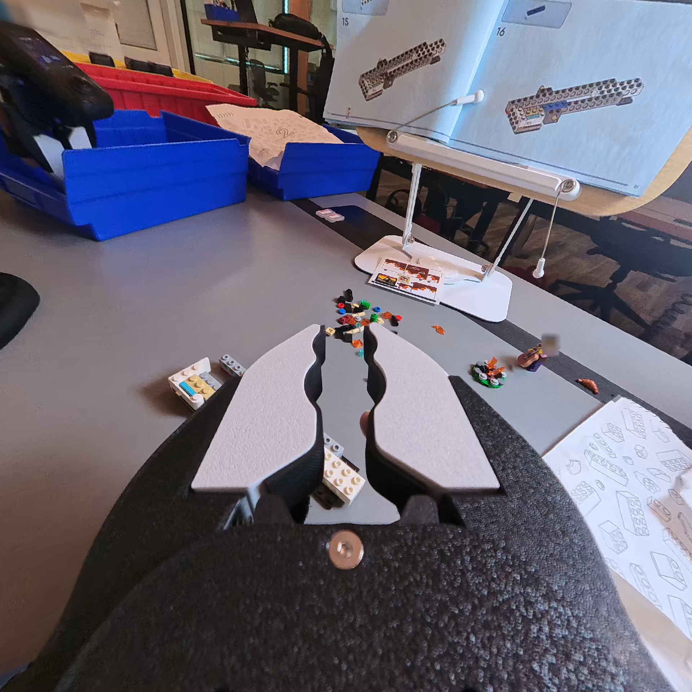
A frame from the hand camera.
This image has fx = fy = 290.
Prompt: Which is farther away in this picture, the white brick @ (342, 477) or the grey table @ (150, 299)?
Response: grey table

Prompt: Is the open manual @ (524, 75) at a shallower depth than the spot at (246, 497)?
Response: no

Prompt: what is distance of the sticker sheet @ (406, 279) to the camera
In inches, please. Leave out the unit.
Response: 16.3

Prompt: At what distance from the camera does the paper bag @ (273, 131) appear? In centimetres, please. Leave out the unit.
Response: 62.7

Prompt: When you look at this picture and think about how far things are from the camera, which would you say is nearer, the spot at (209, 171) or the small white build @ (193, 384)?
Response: small white build @ (193, 384)

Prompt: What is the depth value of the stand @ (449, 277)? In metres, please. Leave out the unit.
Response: 0.431

